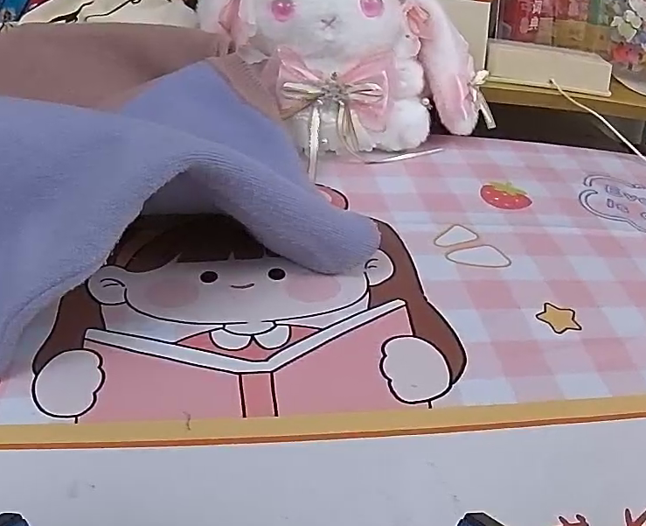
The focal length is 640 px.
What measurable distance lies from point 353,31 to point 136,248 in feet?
0.698

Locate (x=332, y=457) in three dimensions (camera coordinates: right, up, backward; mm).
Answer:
(5, -77, -253)

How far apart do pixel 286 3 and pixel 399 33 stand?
0.083 meters

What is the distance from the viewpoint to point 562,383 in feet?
0.976

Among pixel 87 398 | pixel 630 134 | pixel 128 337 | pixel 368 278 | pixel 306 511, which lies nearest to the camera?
pixel 306 511

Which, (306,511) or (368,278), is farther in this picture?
(368,278)

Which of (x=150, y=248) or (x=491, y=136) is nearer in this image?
(x=150, y=248)

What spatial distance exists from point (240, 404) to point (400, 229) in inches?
6.91

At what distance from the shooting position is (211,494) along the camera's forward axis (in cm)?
23.4

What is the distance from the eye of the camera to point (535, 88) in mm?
555

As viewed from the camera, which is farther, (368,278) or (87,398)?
(368,278)

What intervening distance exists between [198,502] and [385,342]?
125mm

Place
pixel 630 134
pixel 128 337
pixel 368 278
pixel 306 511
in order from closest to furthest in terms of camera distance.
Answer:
pixel 306 511
pixel 128 337
pixel 368 278
pixel 630 134

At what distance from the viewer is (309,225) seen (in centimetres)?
32.4

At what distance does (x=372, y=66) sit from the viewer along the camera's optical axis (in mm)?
455

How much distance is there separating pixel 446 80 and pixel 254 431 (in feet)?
1.063

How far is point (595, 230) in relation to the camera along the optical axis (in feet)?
1.403

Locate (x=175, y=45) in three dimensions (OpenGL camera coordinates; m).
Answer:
(-0.100, 0.158, -0.441)

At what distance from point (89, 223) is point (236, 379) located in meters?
0.095

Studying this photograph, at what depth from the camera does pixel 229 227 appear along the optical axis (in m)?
0.398

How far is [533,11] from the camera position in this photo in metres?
0.560

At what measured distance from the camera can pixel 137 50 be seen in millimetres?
443

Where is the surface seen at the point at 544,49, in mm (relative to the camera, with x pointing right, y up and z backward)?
(208, 202, -563)
